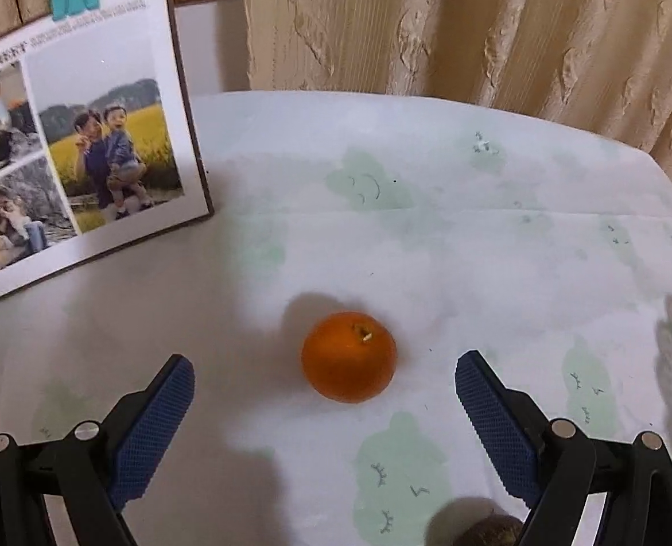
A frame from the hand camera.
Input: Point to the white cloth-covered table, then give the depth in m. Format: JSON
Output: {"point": [500, 247], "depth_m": 0.211}
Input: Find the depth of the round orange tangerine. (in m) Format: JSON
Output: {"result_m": 0.132}
